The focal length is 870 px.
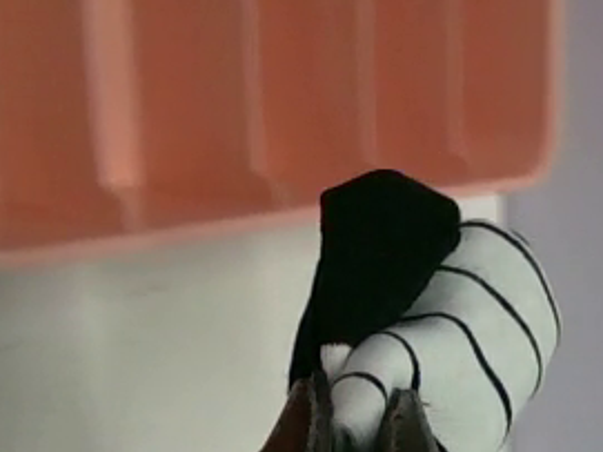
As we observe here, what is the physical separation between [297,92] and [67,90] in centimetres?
12.0

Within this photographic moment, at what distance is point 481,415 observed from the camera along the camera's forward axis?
0.501 ft

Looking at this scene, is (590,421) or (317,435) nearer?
(317,435)

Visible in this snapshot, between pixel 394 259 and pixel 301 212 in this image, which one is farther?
pixel 301 212

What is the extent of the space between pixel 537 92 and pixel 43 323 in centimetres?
24.8

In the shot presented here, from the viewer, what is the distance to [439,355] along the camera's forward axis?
5.92 inches

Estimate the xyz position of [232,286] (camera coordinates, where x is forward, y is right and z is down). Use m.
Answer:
(0.388, -0.029, 0.027)

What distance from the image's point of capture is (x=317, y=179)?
366mm

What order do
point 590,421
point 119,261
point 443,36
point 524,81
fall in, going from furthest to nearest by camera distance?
point 590,421, point 524,81, point 443,36, point 119,261

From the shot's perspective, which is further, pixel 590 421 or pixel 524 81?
pixel 590 421

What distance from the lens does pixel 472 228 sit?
176 mm

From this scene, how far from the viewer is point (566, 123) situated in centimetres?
50.9

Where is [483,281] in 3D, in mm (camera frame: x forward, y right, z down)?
(168, 36, 11)

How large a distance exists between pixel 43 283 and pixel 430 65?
0.618 ft

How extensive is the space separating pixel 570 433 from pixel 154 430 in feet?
0.965

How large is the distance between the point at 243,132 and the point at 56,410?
0.410 feet

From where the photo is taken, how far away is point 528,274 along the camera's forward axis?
0.176m

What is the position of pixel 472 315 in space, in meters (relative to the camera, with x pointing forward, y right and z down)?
(0.161, 0.032, 0.017)

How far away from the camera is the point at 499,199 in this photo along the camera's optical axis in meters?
0.543

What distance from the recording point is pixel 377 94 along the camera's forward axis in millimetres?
411

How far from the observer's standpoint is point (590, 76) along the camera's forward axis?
1.616 feet

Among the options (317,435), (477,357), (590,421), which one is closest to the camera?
(317,435)

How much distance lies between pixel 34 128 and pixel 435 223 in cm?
16.1
